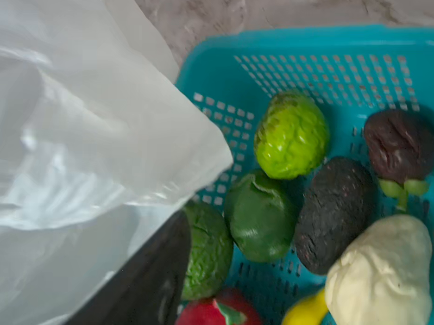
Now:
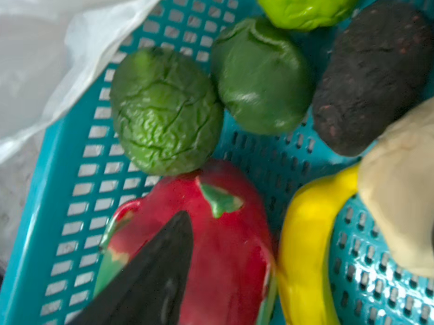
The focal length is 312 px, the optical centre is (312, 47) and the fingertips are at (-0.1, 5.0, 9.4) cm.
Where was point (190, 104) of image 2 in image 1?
[211, 241]
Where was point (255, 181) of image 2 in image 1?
[257, 306]
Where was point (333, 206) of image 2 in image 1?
[314, 321]
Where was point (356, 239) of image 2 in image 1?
out of view
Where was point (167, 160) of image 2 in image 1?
[195, 286]
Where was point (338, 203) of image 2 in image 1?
[317, 318]
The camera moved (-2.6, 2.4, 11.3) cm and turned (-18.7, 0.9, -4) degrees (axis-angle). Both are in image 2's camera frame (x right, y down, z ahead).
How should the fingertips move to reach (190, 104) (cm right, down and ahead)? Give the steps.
In image 1: (211, 241)
Lens distortion: small
Without the rotation = (211, 241) rotated by (18.7, -0.9, 4) degrees = (210, 114)
Parallax in x = 210 − 190 = 20 px
Pixels from centre = 210 − 312 = -102 px
Depth = (focal length × move right − pixels from centre × move ahead) ÷ parallax = (312 × (-2.6) − (-102) × 11.3) ÷ 20 = (-811.2 − (-1152.6)) ÷ 20 = 341.4 ÷ 20 = 17.1 cm
Right of the camera ≈ -6.7 cm
Down from the camera ≈ 2.9 cm
From the fingertips = (right, down, depth) − fingertips = (-6.7, 2.9, 17.1) − (-0.1, 5.0, 9.4) = (-6.6, -2.1, 7.7) cm
Would the fingertips close on that exact spot? no
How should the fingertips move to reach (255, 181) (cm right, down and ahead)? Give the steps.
In image 1: (257, 306)
Lens distortion: small, but non-square pixels can throw off triangulation
Depth by eye ≈ 23.0 cm
Right of the camera ≈ -4.2 cm
Down from the camera ≈ 9.3 cm
From the fingertips = (right, down, depth) − fingertips = (-4.2, 9.3, 23.0) − (-0.1, 5.0, 9.4) = (-4.1, 4.3, 13.6) cm
Would the fingertips close on that exact spot? no
